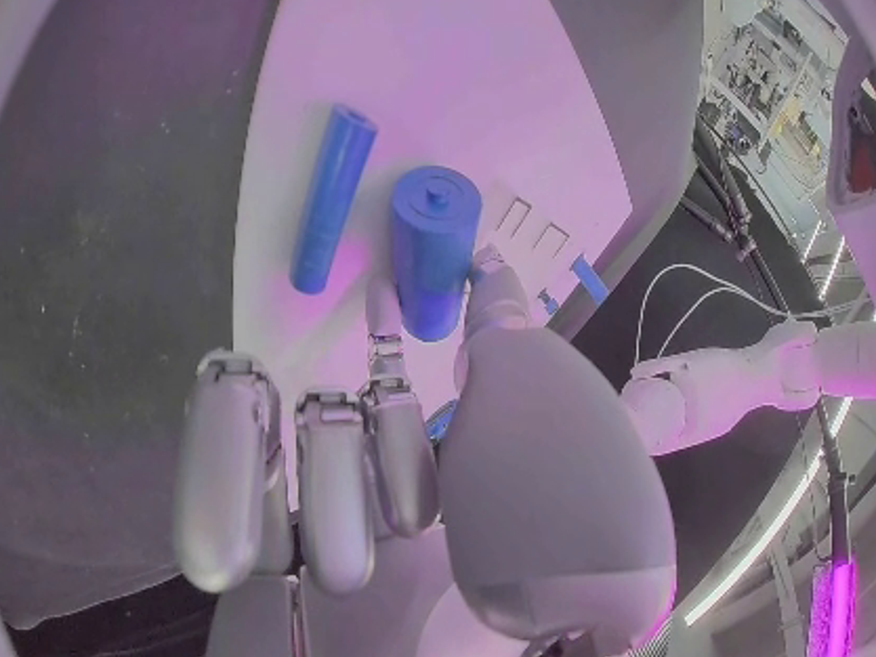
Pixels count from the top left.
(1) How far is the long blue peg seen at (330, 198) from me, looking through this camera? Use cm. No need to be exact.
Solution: 7
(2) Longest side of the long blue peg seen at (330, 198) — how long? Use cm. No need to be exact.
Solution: 5
